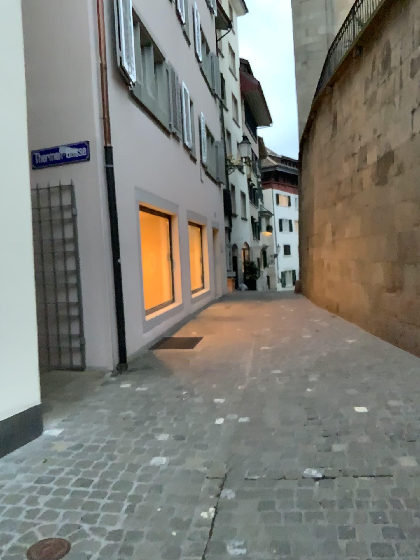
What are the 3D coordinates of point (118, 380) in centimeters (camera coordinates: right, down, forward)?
(-93, 109, 477)

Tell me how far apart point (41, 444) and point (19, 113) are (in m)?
2.26

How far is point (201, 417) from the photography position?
3.66 meters

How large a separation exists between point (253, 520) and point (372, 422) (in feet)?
4.64

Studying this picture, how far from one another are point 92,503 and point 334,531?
123 centimetres

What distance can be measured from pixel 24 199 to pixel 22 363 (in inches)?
44.1

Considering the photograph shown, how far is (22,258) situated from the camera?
3203mm

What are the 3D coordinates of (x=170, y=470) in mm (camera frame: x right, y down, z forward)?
(-231, 1180, 2818)

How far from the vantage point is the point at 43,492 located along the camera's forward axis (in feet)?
8.40

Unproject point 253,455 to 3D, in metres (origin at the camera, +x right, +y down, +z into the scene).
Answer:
(0.28, 1.15, 2.97)

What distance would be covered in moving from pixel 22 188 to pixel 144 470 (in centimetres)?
201

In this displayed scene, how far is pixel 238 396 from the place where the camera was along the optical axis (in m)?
4.16

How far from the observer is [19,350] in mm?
3195

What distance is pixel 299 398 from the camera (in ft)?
13.0

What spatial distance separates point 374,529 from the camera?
2139mm

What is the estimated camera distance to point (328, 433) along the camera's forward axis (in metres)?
3.20

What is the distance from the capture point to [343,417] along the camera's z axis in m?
3.45
